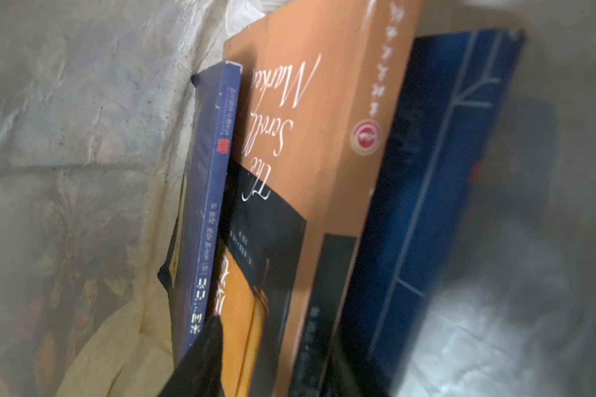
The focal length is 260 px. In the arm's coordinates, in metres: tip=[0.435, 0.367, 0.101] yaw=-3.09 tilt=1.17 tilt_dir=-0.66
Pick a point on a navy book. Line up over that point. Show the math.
Navy book: at (461, 66)
Spot straight below the gripper: (275, 335)
Gap right in the image ≈ 0.059 m
Gap up in the image ≈ 0.073 m
Image right, in the arm's axes = (cos(yaw), sin(yaw)) = (cos(-3.09), sin(-3.09)) = (-0.999, -0.052)
Image up, in the arm's axes = (-sin(yaw), cos(yaw)) = (0.052, -0.999)
Move = gap right · image right + gap up · image up = 0.059 · (-0.999, -0.052) + 0.073 · (0.052, -0.999) = (-0.055, -0.076) m
New position = tip + move = (0.435, 0.367) + (-0.055, -0.076) = (0.380, 0.291) m
Length of the move = √((-0.055)² + (-0.076)²) = 0.094 m
Lined up to begin with (within 0.02 m)? 0.094 ≥ 0.02, so no
